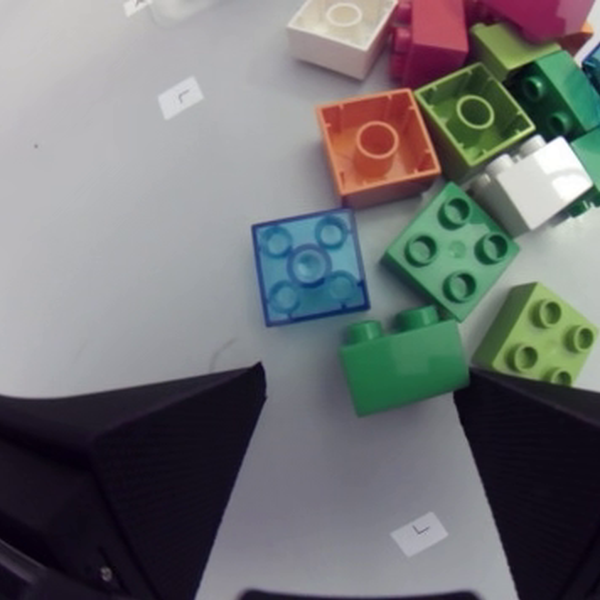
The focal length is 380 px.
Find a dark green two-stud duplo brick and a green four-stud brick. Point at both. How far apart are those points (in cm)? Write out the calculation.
Dark green two-stud duplo brick: pixel (405, 358), depth ≈ 9.8 cm
Green four-stud brick: pixel (450, 250), depth ≈ 11.2 cm
Gap in the image plane ≈ 3.3 cm
Depth gap = 11.2 − 9.8 = 1.4 cm
Total distance = √(gap in the image plane² + depth gap²) = √(3.3² + 1.4²) = 3.6 cm
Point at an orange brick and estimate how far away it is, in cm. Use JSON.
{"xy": [378, 144], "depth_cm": 11.9}
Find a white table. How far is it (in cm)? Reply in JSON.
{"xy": [56, 219], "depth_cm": 12.7}
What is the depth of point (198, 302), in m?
0.126
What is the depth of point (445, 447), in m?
0.124
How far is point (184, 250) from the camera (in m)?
0.128
